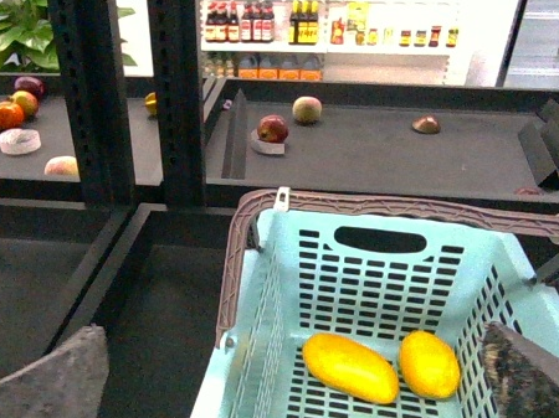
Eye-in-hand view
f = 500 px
Could you figure out which of the spot at pixel (x=316, y=130) and the spot at pixel (x=462, y=304) is farther away? -> the spot at pixel (x=316, y=130)
Tell me the distance from the camera to the spot at pixel (x=287, y=335). Use centimetres. -> roughly 65.7 centimetres
How far into the scene is the spot at pixel (x=503, y=408), counting from the camera, in centimetres? -> roughly 9.3 centimetres
How far is the spot at pixel (x=462, y=304) to the spot at pixel (x=175, y=298), in centimetres? -> roughly 40.2 centimetres
Please determine whether the spot at pixel (x=242, y=375) is closer to the camera than the spot at pixel (x=175, y=298). (yes/no) -> yes
How long would a straight line from the spot at pixel (x=503, y=408) to the spot at pixel (x=287, y=335) be, in centimetres? -> roughly 58.0 centimetres
Say the depth of the spot at pixel (x=468, y=365). Use centimetres. -> roughly 57.0 centimetres
